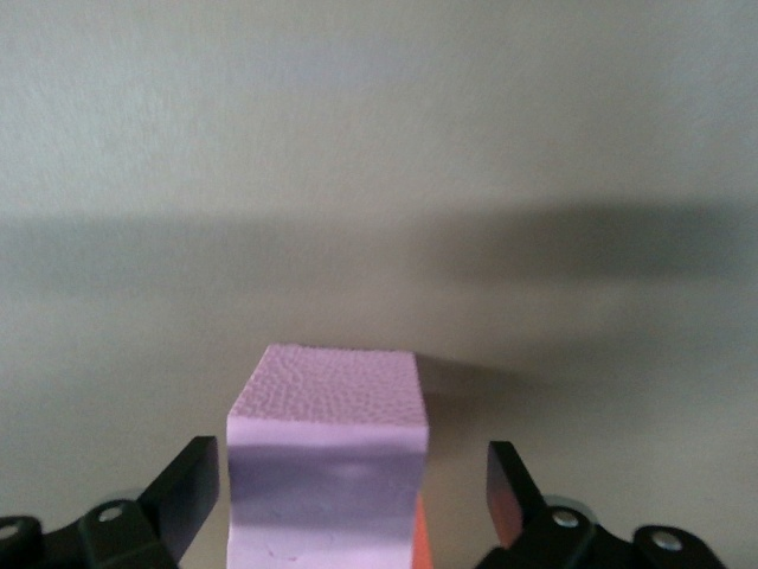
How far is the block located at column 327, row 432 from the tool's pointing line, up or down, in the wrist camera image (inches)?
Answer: Just 1.1 inches up.
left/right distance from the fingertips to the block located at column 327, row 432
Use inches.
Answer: Around 0.2 inches left.
